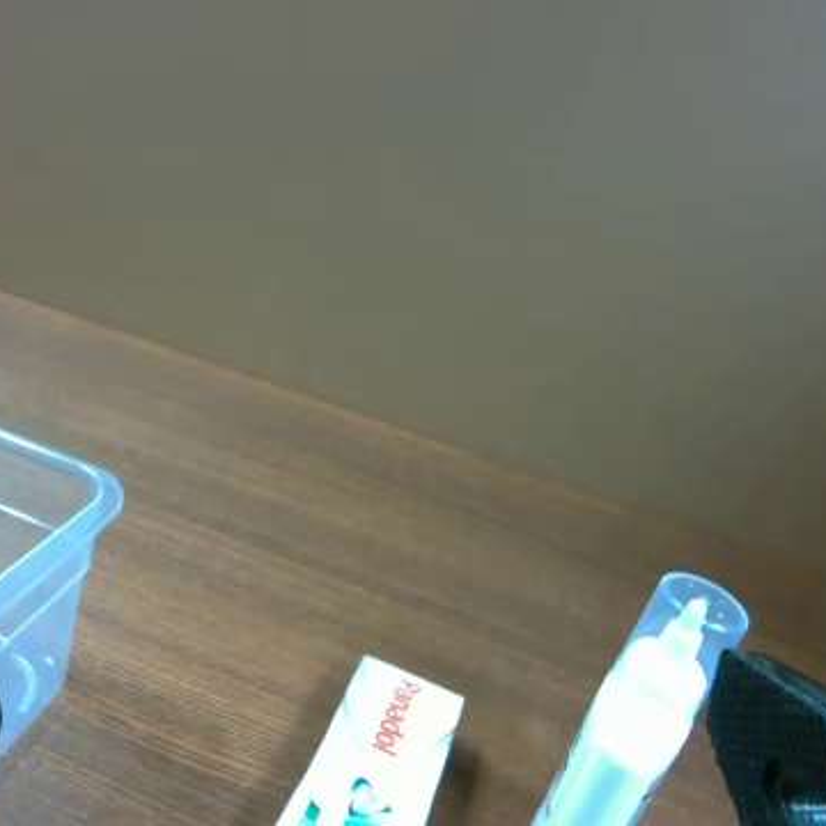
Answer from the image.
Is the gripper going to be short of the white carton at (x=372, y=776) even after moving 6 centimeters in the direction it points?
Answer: Yes.
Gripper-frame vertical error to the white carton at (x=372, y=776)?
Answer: Down 17.5 centimeters.
